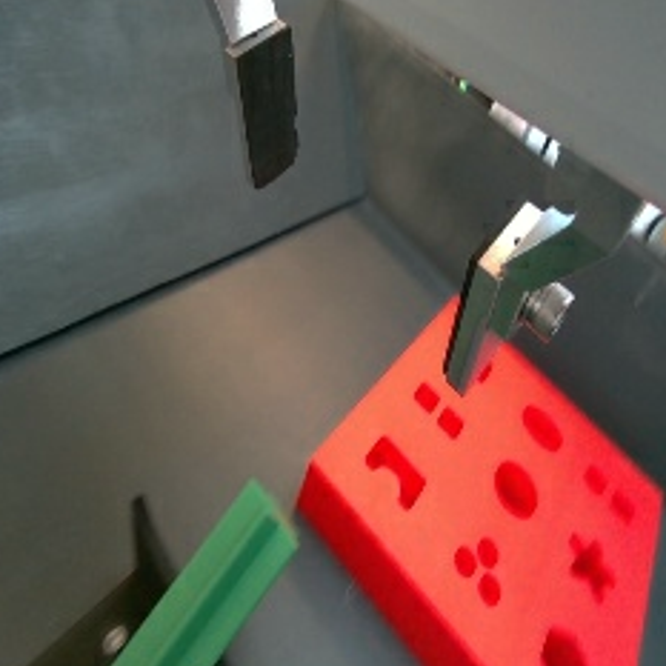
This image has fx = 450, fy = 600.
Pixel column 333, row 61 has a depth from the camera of 57.1 cm.
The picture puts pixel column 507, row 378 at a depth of 41.4 cm.
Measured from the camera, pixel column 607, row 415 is 47.1 cm away.
